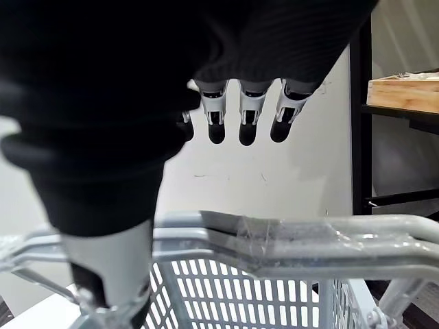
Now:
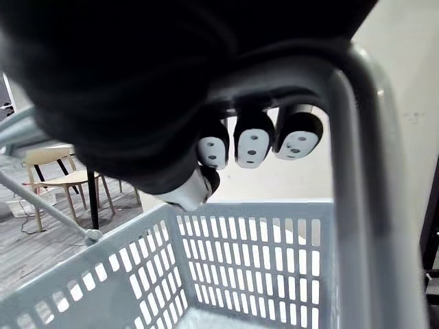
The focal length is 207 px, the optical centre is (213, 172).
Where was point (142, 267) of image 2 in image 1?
out of view
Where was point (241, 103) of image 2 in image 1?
moved
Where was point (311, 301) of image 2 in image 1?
out of view
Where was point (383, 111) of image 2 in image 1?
moved
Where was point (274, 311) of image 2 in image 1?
out of view
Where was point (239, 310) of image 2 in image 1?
out of view
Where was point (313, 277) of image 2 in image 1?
out of view
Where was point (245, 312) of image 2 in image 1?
out of view
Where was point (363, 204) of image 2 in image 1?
moved
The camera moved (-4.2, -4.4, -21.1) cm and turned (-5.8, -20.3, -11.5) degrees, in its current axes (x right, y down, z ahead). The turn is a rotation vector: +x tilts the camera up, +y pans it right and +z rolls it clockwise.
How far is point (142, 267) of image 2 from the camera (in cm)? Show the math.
In image 1: out of view, so can't triangulate
Depth by eye ≈ 27.2 cm
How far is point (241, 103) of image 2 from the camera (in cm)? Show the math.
In image 1: it moved, so can't triangulate
Depth by eye ≈ 7.1 cm
